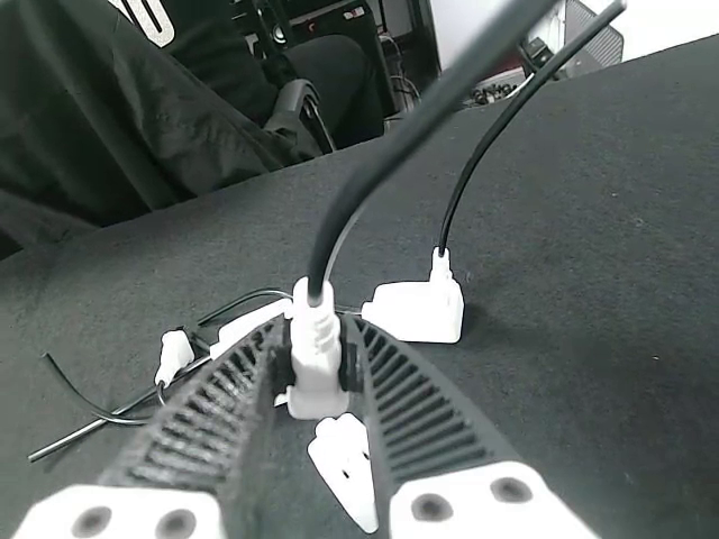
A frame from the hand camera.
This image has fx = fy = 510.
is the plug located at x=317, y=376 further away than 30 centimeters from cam No
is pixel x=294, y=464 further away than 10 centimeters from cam Yes
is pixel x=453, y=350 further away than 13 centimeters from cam Yes
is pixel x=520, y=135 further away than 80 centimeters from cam No
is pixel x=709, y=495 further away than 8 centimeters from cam Yes
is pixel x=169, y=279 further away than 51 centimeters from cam No
